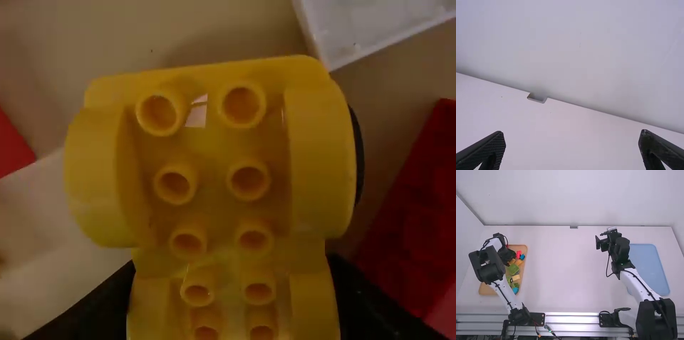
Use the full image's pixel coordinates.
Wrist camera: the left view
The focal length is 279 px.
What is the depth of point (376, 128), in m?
0.08
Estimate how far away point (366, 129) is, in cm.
7.9
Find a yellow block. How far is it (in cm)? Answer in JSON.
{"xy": [210, 152], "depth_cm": 6.0}
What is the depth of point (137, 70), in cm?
7.4
